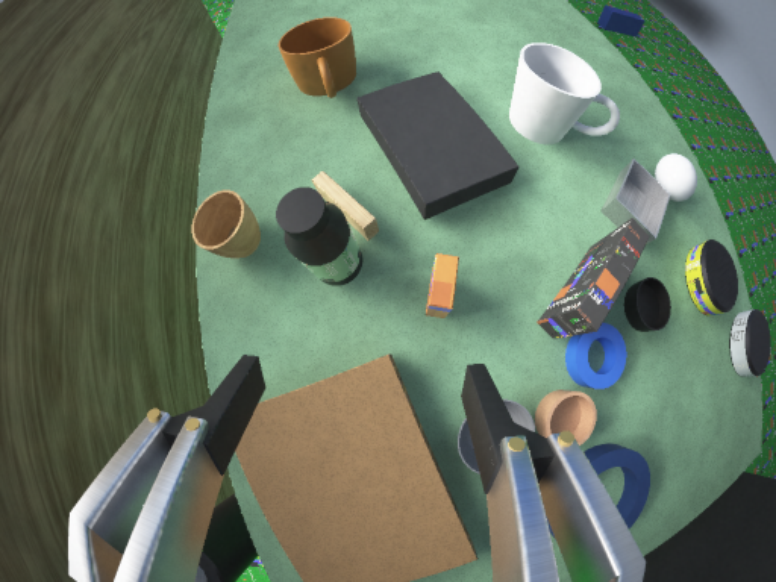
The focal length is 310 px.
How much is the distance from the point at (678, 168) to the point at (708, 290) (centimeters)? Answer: 13.4 centimeters
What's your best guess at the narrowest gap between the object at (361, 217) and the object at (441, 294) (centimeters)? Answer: 5.9 centimeters
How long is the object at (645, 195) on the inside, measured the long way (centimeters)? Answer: 6.9 centimeters
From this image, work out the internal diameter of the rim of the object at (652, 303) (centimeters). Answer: 4.8 centimeters
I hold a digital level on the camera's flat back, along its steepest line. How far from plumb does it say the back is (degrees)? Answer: 77 degrees
